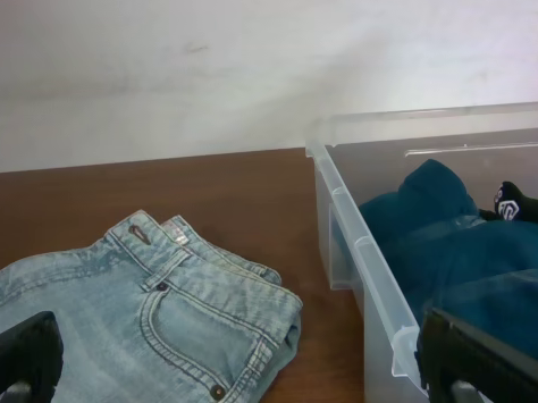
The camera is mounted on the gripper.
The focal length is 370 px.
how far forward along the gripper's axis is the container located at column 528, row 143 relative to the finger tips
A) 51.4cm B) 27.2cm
B
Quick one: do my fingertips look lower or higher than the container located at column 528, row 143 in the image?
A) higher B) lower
B
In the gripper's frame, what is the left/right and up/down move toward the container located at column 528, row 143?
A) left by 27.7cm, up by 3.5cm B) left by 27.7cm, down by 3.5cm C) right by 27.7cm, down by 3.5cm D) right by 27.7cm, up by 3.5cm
C
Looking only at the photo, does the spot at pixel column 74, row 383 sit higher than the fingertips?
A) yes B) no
B
